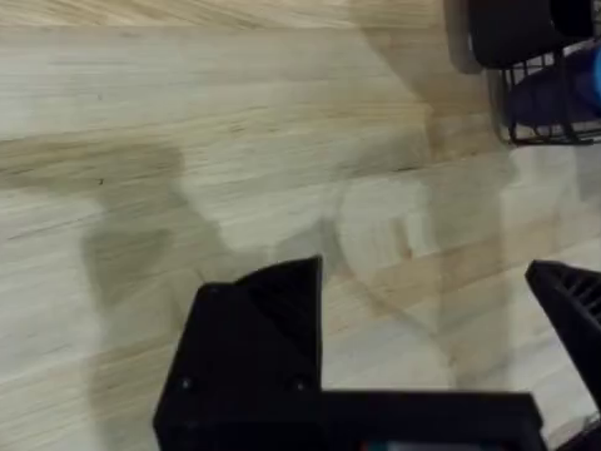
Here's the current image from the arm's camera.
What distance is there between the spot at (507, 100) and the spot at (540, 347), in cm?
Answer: ~30.0 centimeters
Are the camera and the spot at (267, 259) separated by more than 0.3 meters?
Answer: yes
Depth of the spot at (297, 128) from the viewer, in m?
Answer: ~0.402 meters
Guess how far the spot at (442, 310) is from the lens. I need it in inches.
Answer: ~18.7 inches
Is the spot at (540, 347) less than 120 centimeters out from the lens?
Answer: yes
